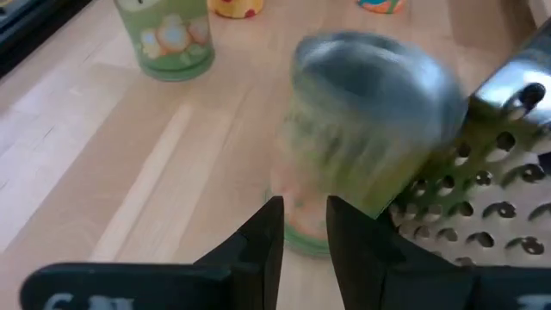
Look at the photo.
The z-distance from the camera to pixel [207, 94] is 0.230 m.
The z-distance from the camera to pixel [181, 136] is 0.206 m.
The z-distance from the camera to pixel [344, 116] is 0.097 m.
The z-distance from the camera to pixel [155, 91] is 0.227 m.
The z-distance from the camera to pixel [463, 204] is 0.118 m.
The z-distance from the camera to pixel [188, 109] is 0.220 m.
